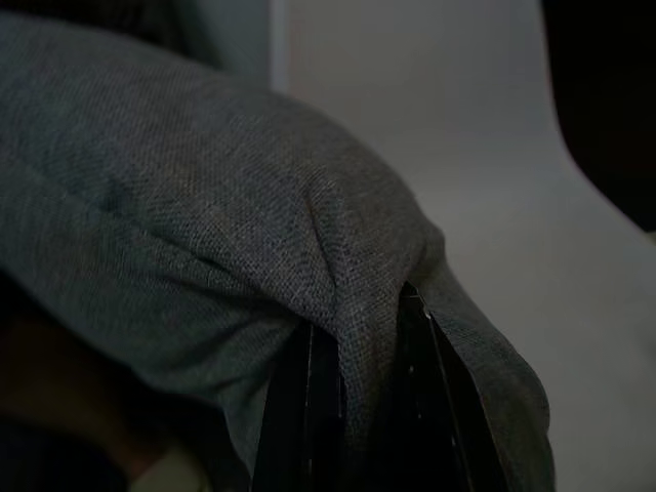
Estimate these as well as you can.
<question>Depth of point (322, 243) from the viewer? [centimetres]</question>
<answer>8.3 cm</answer>
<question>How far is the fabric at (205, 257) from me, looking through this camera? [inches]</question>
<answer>3.4 in</answer>
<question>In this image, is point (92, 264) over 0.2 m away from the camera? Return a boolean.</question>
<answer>false</answer>
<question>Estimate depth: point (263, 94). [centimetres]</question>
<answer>11.5 cm</answer>
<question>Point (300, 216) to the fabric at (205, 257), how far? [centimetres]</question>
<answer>2.1 cm</answer>
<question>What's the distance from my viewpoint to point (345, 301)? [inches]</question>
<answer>3.0 in</answer>
